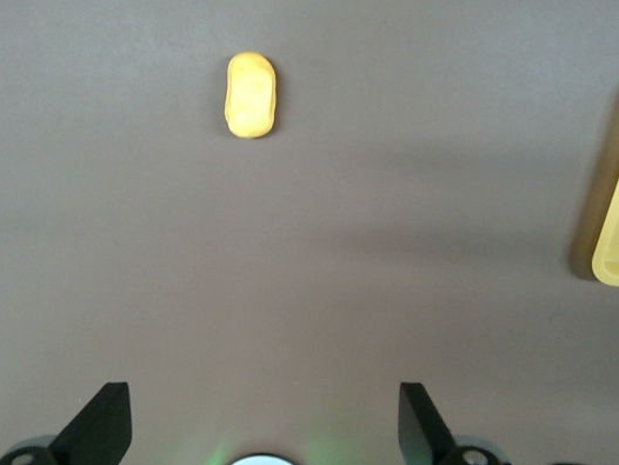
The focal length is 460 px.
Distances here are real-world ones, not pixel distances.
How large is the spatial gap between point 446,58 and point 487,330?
357mm

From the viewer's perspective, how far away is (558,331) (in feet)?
2.051

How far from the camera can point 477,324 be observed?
62.4 cm

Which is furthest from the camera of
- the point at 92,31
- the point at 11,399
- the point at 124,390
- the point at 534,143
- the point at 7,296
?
the point at 11,399

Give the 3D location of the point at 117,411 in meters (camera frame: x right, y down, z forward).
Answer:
(-0.059, 0.055, 0.137)

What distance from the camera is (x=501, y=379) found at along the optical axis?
0.647 meters

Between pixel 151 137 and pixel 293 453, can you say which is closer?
pixel 151 137

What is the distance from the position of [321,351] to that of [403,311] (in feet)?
0.412

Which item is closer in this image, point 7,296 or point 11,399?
point 7,296

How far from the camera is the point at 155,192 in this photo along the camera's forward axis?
1.885 feet

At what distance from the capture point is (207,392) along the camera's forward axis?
0.658 m

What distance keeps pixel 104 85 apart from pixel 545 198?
1.828 feet

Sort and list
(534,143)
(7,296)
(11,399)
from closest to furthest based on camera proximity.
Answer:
(534,143), (7,296), (11,399)

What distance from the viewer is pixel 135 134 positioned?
1.819 feet

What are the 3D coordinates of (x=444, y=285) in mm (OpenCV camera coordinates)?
(178, 70, 608)

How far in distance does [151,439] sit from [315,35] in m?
0.619

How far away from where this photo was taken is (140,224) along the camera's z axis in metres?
0.587

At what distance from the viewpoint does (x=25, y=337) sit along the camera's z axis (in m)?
0.636

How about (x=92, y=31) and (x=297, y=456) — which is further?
(x=297, y=456)

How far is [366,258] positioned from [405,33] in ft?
0.894

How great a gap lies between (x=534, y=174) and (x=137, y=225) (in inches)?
19.89

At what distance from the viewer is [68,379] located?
65.5 cm

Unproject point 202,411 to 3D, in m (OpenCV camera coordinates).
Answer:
(-0.159, 0.266, 0.668)
